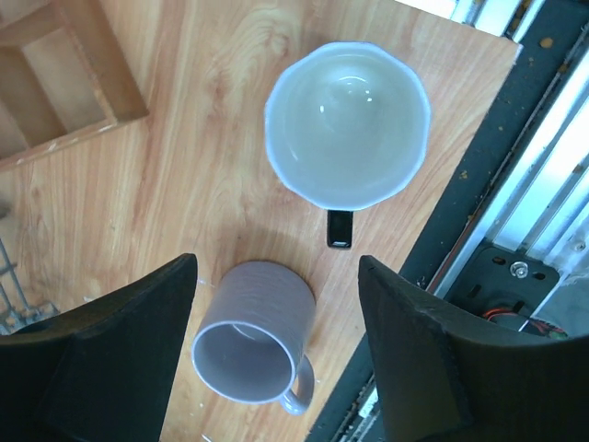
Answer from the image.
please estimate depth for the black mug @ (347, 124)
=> 273 mm.
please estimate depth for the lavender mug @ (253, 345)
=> 364 mm.
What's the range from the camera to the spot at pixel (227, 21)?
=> 272 mm.
